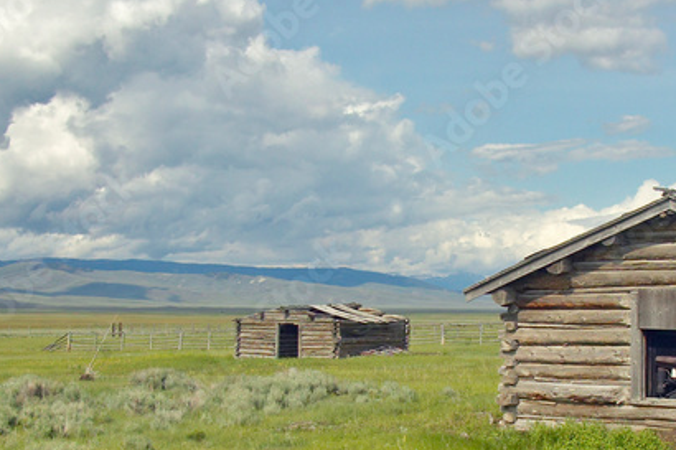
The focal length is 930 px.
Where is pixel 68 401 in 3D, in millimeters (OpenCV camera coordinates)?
(-7547, 5027, 26332)

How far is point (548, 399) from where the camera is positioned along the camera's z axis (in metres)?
17.9

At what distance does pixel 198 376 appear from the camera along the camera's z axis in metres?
37.1

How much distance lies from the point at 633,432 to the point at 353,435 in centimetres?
586

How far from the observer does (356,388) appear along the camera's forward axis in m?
27.9

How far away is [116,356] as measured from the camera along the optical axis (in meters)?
51.6

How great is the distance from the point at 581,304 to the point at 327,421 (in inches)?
291

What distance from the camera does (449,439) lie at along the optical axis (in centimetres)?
1701

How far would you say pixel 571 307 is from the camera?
17784 millimetres

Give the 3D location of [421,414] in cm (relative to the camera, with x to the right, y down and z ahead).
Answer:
(204, 465, 2221)

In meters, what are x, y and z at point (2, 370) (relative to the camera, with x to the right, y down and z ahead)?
(-15.79, 6.99, 44.65)

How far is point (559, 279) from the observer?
18018mm

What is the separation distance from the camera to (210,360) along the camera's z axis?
152 ft

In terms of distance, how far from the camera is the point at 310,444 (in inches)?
726

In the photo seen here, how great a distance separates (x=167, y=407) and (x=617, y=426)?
42.6 ft

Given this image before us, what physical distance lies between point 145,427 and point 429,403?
24.9 feet

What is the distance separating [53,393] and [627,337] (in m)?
18.7
